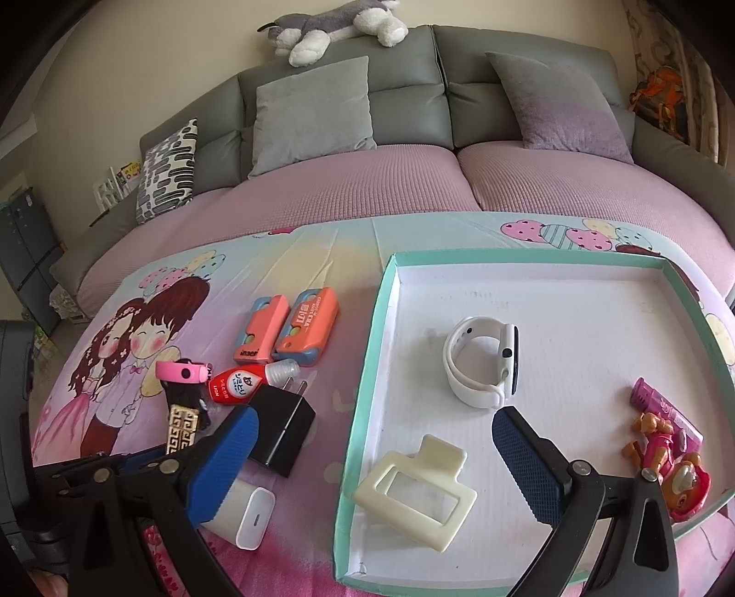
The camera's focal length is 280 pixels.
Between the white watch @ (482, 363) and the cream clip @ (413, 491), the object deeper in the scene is the white watch.
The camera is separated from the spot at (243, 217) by 51 cm.
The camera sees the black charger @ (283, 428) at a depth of 15 cm.
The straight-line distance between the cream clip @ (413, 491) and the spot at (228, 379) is 15 cm.
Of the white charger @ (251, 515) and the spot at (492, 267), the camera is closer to the white charger @ (251, 515).
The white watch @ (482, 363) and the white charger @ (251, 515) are 17 cm apart.
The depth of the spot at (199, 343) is 25 cm.
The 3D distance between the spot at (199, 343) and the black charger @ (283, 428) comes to 17 cm.
